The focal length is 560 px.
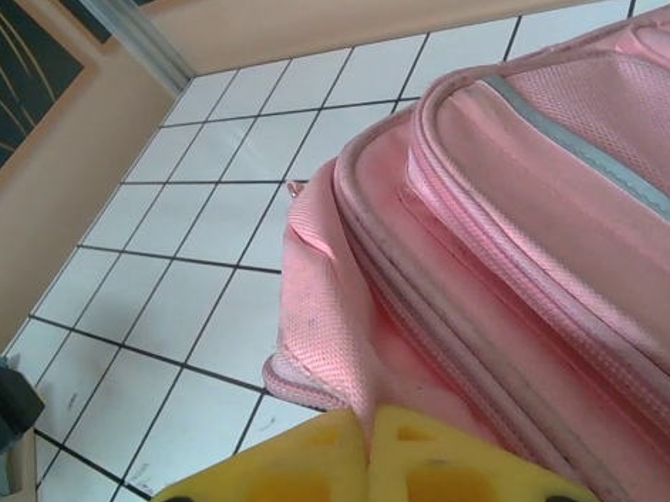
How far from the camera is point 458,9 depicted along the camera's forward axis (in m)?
0.57

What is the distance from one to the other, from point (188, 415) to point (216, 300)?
0.11m

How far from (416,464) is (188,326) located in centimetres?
47.2

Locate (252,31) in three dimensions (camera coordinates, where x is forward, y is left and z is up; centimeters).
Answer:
(73.5, 10.9, 29.0)

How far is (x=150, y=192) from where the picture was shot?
703 millimetres

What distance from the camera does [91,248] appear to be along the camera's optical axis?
0.70 metres

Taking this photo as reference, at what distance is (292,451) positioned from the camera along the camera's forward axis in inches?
2.97

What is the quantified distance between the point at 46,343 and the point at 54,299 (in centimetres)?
6.5

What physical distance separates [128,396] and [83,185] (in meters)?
0.38

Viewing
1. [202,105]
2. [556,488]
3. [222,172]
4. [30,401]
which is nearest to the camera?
[556,488]

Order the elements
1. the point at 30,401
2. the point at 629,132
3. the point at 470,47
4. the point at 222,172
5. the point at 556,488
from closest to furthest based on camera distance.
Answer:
the point at 556,488 → the point at 629,132 → the point at 30,401 → the point at 470,47 → the point at 222,172

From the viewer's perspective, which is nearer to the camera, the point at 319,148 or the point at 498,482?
the point at 498,482

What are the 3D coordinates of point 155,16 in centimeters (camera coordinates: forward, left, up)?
(78.8, 25.3, 33.2)

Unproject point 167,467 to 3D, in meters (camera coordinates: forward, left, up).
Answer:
(0.440, 0.128, -0.166)

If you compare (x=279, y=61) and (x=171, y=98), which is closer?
(x=279, y=61)

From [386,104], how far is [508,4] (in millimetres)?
159

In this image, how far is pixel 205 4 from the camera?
0.73 meters

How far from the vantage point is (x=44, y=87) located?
73.4 cm

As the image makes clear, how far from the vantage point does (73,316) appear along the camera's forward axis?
0.63 m

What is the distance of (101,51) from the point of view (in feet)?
2.58

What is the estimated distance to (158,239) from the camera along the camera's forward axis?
0.63 meters

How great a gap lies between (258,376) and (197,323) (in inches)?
4.06

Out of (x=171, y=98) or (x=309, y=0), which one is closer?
(x=309, y=0)
